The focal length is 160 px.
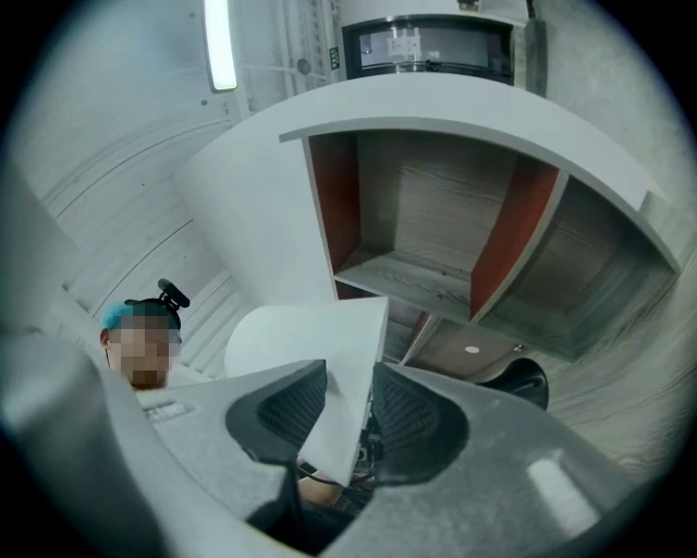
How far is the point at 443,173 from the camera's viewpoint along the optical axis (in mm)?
210

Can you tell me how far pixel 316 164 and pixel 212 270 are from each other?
5.539 ft

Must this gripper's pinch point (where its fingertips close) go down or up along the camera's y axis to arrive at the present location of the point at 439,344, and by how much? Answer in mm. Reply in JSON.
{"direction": "down", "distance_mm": 185}

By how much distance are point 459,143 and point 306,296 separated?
31.44 inches

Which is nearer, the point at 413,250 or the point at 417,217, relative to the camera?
the point at 417,217

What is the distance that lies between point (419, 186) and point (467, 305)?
21.9 centimetres

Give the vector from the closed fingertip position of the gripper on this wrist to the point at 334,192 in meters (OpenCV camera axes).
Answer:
(-0.015, -0.190, 0.135)

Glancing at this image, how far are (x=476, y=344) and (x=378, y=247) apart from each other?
0.445m

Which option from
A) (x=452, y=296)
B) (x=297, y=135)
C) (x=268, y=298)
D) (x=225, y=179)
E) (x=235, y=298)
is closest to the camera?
(x=297, y=135)

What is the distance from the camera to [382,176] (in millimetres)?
260

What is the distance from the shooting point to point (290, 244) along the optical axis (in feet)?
1.897

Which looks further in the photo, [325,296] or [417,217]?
[325,296]

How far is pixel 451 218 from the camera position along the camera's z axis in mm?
249

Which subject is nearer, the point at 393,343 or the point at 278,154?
the point at 278,154

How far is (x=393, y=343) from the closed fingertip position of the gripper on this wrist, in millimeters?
465

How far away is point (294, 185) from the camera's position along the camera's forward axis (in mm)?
386

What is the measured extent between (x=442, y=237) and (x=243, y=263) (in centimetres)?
114.3

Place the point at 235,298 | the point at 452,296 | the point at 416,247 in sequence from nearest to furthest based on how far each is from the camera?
the point at 452,296 → the point at 416,247 → the point at 235,298

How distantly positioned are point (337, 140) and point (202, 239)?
1645 millimetres

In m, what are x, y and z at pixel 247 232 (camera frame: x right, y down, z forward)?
(-0.475, -0.215, 0.684)

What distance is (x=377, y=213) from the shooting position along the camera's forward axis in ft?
1.038

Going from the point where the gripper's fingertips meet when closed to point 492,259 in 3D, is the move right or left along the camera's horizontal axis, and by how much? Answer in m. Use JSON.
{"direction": "right", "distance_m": 0.224}

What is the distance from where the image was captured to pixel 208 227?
0.932 meters

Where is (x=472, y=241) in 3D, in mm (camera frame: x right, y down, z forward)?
(223, -67, 253)

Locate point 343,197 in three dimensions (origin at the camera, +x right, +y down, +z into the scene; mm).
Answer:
(-9, -139, 266)

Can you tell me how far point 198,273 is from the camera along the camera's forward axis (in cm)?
121.6

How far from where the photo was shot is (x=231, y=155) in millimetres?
394
